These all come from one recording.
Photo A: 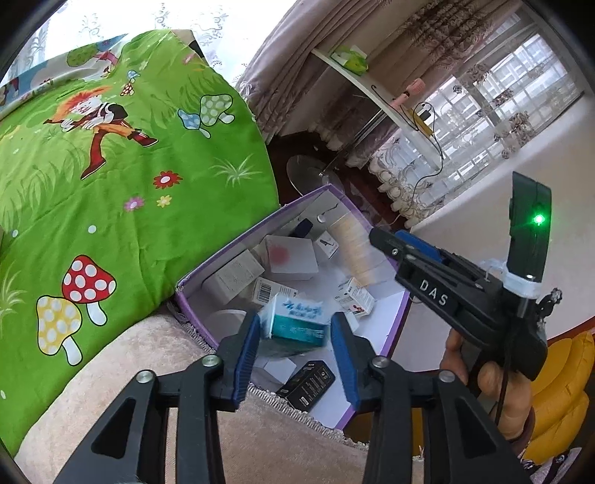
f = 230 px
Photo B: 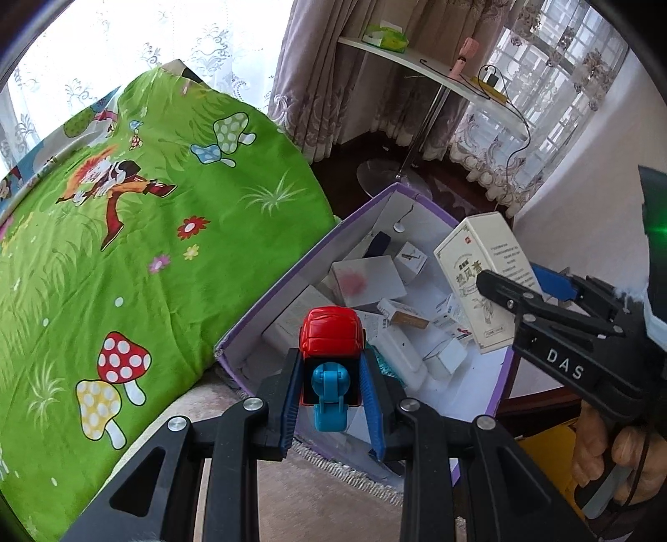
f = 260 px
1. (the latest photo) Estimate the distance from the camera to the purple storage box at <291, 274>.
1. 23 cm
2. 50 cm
1
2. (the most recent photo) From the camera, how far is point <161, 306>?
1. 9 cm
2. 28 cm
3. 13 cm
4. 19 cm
4
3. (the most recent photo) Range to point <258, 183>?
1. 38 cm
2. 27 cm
2
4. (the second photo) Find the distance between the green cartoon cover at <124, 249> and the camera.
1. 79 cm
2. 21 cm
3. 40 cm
2
